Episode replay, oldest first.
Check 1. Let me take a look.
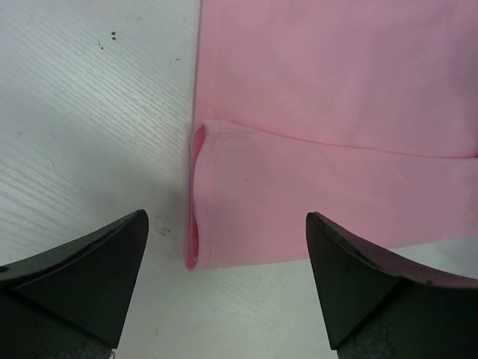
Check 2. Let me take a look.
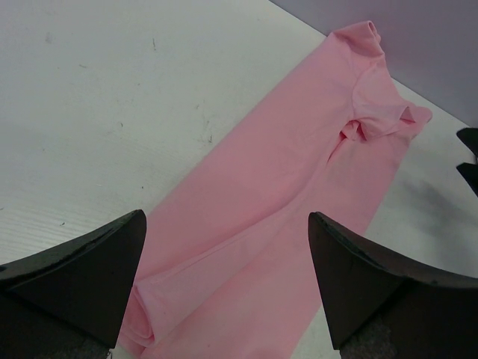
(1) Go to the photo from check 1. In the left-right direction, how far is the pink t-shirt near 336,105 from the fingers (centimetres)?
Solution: Right by 9.2 centimetres
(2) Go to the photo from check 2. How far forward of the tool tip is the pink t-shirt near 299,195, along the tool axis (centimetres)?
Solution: Approx. 14.1 centimetres
